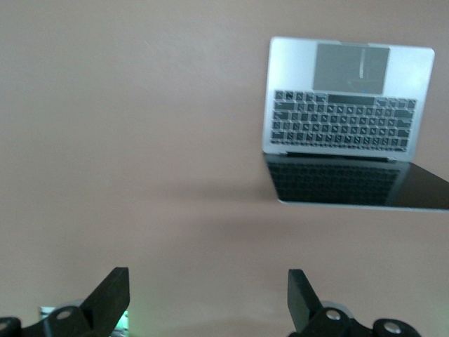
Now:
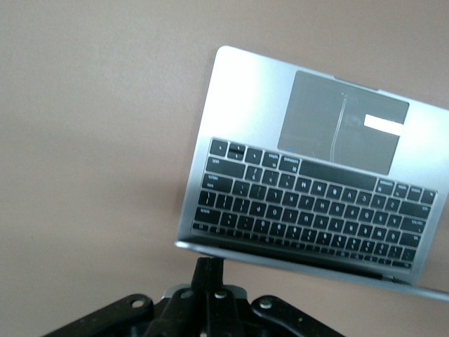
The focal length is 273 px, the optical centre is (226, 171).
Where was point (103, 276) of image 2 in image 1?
[224, 179]
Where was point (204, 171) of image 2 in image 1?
[272, 109]
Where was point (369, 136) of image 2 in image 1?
[367, 73]
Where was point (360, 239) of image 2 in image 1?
[370, 137]
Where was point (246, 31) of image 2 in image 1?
[285, 26]
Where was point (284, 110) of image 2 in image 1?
[313, 67]
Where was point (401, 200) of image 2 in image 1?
[394, 109]
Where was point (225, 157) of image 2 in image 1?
[283, 99]
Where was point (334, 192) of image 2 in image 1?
[350, 110]
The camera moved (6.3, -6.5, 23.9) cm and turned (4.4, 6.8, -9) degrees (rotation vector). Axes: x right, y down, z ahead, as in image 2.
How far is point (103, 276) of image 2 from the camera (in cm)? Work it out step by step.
Same point in image 1: (224, 179)
Lens distortion: small
Without the rotation = (224, 179) rotated by (-4.4, -6.8, 9) degrees = (189, 197)
Parallax in x = 189 - 103 = 86 px
Pixels from centre = 189 - 226 = -37 px
Depth = (focal length × move right - pixels from centre × move ahead) / parallax = (273 × 6.3 - (-37) × 23.9) / 86 = (1719.9 - (-884.3)) / 86 = 2604.2 / 86 = 30.3 cm
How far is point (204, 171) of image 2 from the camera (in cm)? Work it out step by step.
Same point in image 1: (272, 109)
Lens distortion: small
Without the rotation = (272, 109) rotated by (-4.4, -6.8, 9) degrees = (246, 137)
Parallax in x = 246 - 204 = 42 px
Pixels from centre = 246 - 226 = 20 px
Depth = (focal length × move right - pixels from centre × move ahead) / parallax = (273 × 6.3 - 20 × 23.9) / 42 = (1719.9 - 478) / 42 = 1241.9 / 42 = 29.6 cm
